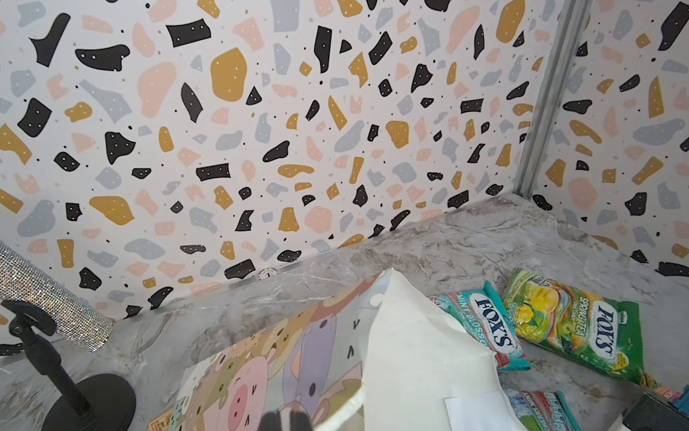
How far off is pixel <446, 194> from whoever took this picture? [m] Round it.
0.81 metres
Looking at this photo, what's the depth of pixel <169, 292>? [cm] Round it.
59 centimetres
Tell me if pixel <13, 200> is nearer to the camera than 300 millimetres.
no
